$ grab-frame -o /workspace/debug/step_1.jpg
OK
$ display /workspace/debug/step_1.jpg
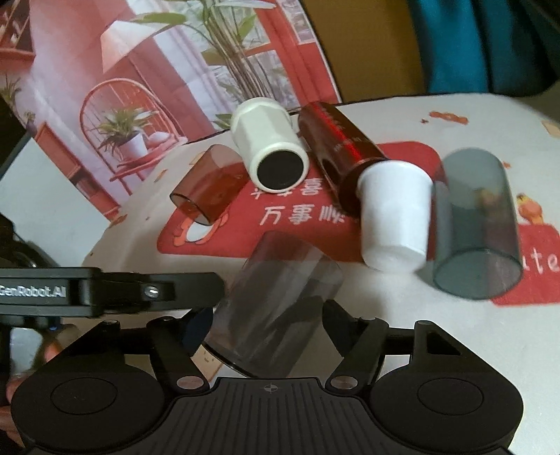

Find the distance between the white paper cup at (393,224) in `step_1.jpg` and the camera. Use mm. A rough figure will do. 158 millimetres.
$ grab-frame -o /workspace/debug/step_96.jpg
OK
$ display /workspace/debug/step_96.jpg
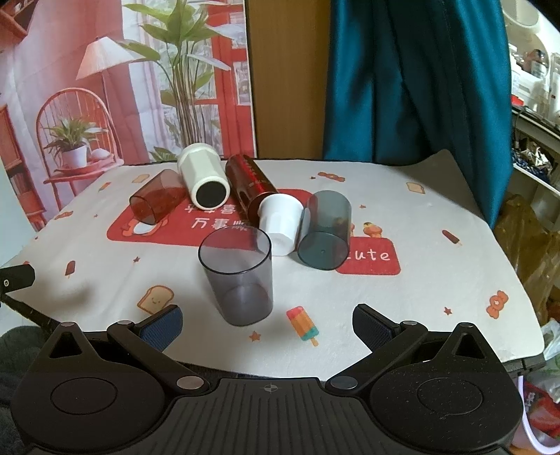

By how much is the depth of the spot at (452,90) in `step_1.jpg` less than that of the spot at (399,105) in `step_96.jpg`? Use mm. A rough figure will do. 141 millimetres.
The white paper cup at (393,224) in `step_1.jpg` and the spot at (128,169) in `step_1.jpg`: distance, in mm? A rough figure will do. 1032 millimetres.
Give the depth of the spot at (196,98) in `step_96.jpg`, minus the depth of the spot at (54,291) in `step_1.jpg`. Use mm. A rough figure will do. 638 millimetres.
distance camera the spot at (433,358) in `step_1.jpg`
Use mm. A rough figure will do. 60 millimetres.
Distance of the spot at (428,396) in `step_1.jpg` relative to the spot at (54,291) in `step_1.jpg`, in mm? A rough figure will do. 115 millimetres.
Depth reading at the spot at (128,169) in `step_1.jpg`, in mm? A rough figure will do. 907 millimetres.
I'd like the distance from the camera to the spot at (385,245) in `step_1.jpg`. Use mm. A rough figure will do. 157 millimetres.
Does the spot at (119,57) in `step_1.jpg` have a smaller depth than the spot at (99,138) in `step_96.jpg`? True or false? True.
